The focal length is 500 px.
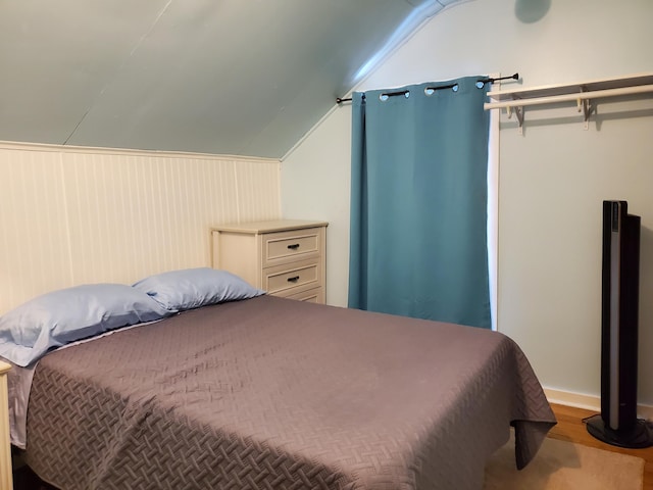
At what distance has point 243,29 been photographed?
2.36 metres

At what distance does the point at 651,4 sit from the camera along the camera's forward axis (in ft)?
8.10

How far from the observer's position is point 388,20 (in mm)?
2943

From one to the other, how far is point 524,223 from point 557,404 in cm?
105

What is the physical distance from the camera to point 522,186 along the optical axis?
2.85 metres

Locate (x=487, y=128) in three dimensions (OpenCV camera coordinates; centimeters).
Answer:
(93, -68, 289)

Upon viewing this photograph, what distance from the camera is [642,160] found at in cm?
255

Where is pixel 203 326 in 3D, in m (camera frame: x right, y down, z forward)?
(-0.55, 0.37, 2.25)

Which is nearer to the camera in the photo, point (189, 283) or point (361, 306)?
point (189, 283)

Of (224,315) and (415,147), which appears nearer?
(224,315)

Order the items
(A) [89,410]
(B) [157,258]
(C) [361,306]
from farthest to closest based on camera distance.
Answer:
(C) [361,306] > (B) [157,258] > (A) [89,410]

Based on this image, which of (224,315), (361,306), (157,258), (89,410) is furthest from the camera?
(361,306)

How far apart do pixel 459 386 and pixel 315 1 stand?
6.31 feet

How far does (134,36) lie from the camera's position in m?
2.04

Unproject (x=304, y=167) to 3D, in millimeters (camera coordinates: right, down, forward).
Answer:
(-159, -560, 3631)

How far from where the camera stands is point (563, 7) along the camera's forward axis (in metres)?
2.67

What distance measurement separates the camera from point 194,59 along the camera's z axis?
235 cm

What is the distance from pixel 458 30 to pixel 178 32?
1.70 m

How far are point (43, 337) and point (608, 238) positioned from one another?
8.11ft

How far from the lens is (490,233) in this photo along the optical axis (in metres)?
2.97

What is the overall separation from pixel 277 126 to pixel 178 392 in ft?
7.05

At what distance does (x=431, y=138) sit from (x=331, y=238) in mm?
1021
